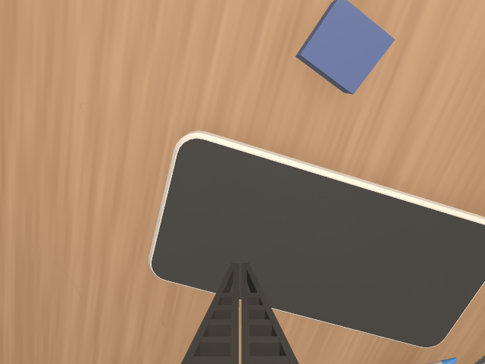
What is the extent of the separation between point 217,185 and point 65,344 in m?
0.133

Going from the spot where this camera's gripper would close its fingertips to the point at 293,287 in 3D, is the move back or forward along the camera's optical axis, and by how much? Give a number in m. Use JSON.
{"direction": "forward", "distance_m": 0.025}

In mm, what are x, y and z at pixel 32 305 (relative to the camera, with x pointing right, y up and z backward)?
(-111, -66, -160)

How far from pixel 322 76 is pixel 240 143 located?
0.041m

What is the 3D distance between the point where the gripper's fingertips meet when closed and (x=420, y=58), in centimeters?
10.6

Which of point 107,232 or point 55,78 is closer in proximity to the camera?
point 55,78

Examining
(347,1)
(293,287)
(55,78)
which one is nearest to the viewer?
(347,1)

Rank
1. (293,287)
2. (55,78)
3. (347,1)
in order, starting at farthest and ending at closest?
1. (293,287)
2. (55,78)
3. (347,1)

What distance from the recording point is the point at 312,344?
0.165 metres

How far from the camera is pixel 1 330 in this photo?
0.166m

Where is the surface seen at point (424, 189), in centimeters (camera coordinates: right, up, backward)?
(8.1, -0.3, -13.4)

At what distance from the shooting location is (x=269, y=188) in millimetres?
126

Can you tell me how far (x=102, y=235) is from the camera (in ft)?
0.475

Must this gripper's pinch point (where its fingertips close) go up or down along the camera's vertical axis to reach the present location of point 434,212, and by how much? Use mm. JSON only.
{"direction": "up", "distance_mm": 21}

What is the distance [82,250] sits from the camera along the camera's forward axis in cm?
14.8

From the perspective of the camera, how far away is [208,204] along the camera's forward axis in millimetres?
129

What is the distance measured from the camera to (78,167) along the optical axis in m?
0.133

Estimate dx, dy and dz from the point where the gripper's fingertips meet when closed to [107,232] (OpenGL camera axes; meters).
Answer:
(-0.064, 0.009, -0.026)

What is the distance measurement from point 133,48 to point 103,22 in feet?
0.045

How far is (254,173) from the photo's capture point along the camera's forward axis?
0.407ft

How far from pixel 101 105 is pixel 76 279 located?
0.295 ft

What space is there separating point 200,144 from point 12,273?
121mm

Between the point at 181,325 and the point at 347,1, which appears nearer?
the point at 347,1

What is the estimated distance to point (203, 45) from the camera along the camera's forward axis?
11.6cm

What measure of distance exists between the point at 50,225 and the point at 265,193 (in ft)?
0.340

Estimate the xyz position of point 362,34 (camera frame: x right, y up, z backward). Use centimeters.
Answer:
(4.1, 5.0, -10.3)
